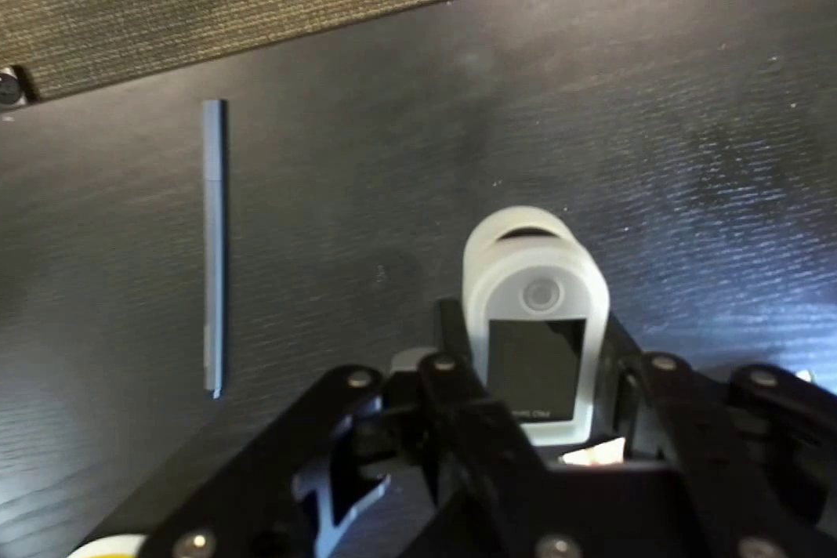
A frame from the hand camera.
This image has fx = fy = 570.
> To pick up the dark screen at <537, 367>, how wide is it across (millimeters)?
23 millimeters
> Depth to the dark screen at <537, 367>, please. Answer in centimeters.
14.7 centimeters
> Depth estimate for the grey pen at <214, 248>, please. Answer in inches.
11.6 inches
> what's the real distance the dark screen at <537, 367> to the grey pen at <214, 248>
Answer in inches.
8.0 inches
